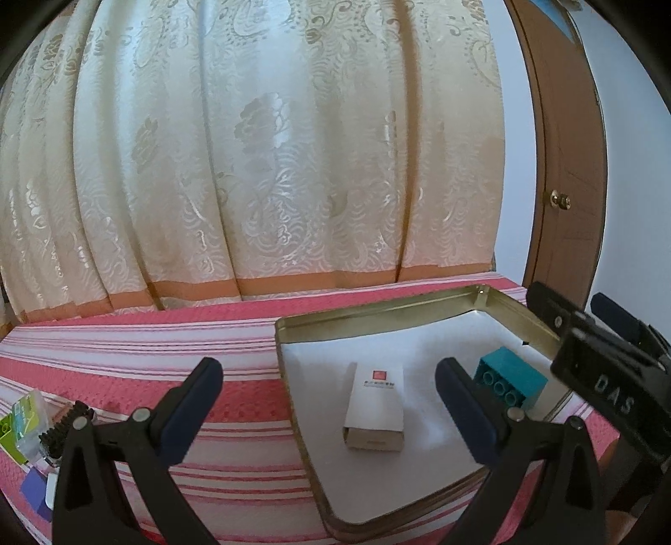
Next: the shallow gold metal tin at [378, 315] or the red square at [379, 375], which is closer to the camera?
The red square is closer.
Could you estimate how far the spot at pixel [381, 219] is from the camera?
Somewhere near 39.1 centimetres.
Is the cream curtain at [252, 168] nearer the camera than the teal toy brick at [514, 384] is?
no
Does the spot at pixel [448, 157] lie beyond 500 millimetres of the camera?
no
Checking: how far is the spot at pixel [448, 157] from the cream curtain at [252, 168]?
Approximately 31.2 centimetres.
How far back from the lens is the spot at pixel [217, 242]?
34.4 centimetres or so.
